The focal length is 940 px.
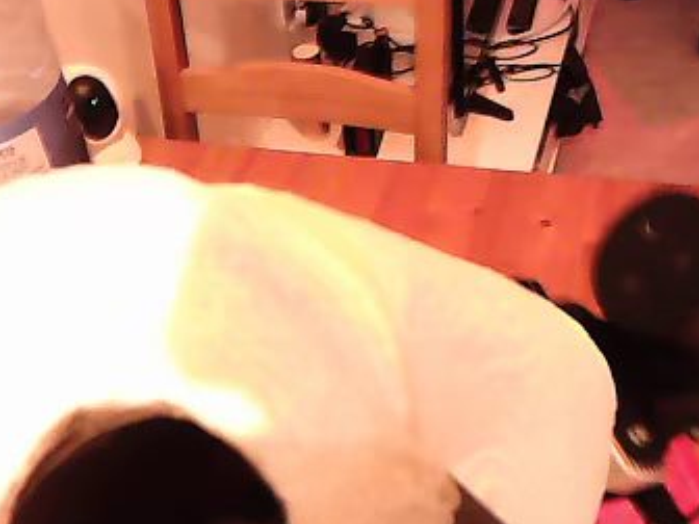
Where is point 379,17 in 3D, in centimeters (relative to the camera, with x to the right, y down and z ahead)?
(5.4, -44.1, 170.9)

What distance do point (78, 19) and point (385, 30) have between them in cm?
69.1

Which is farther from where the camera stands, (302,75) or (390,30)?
(390,30)

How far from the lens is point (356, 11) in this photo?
1.695 m

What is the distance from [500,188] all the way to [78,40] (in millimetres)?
489

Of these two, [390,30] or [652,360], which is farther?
[390,30]

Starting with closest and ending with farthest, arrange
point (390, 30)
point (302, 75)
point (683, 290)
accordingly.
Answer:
point (683, 290) → point (302, 75) → point (390, 30)

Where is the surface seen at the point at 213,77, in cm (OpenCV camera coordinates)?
(-15.1, -20.3, 103.9)

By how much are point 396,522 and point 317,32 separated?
157.8 cm

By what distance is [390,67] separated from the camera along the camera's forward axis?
5.273ft

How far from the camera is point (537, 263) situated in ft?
2.588

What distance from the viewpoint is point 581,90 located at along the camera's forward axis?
1901 mm

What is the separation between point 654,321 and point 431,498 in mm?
308

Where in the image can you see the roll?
(182, 327)

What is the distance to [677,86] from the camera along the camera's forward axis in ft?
7.473

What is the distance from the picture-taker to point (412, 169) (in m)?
0.906

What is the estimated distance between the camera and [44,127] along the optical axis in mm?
739

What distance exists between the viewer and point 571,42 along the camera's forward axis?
1.865m
